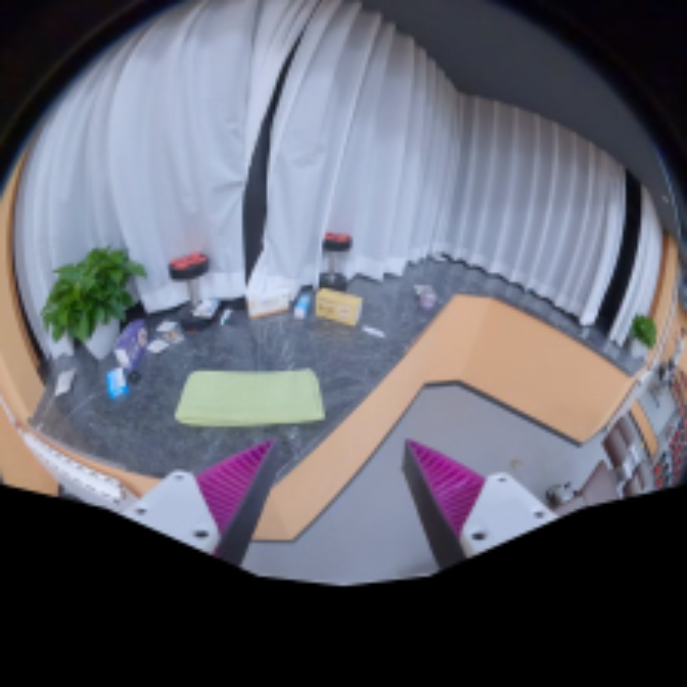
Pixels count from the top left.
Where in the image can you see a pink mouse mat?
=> I can't tell, because I don't see any pink mouse mat.
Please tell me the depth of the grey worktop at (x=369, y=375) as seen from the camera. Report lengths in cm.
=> I'd say 83.3 centimeters.
